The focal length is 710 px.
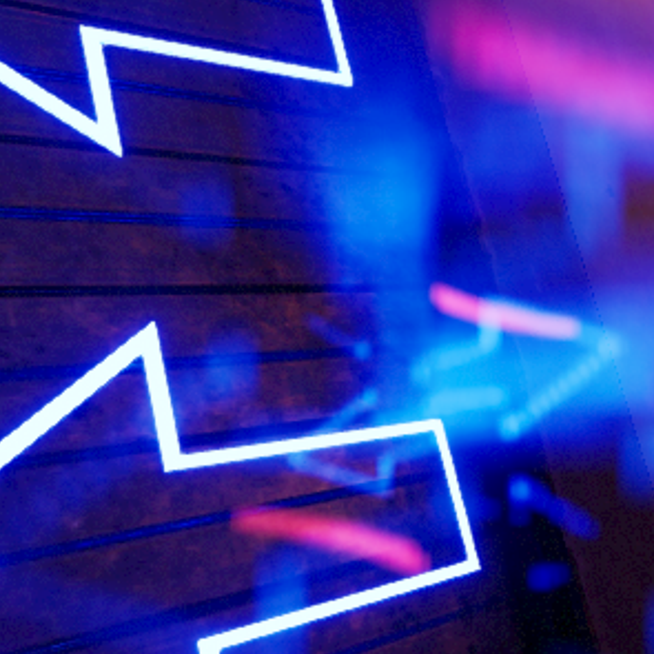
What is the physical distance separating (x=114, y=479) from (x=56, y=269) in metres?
0.47

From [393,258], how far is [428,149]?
32 cm

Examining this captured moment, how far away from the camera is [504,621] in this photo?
1.73 meters

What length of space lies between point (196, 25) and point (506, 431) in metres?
1.35

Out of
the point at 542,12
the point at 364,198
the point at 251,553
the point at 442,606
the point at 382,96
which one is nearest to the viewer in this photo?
the point at 251,553

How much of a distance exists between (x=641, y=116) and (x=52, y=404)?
134 inches

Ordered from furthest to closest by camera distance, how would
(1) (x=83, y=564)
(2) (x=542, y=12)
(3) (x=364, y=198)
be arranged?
(2) (x=542, y=12) > (3) (x=364, y=198) > (1) (x=83, y=564)

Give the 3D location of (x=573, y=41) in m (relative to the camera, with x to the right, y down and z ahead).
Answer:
(1.29, -1.45, 3.70)

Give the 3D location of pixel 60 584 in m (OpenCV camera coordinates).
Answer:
(-0.50, 0.50, 1.39)

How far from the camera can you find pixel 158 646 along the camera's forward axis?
4.60 feet

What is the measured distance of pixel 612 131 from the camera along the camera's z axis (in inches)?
142

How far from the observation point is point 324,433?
174 centimetres

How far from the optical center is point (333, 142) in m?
2.11

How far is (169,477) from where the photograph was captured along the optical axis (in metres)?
1.55

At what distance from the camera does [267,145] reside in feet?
6.58

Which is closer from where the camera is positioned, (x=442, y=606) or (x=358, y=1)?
(x=442, y=606)

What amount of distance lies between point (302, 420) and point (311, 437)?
5 cm

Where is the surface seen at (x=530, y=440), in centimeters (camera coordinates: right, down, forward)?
(52, 29, 172)

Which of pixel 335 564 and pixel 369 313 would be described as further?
pixel 369 313

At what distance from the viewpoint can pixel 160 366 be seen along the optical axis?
1.63 metres

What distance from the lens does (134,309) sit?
167 centimetres

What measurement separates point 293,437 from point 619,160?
8.72ft

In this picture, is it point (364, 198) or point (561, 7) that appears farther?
point (561, 7)
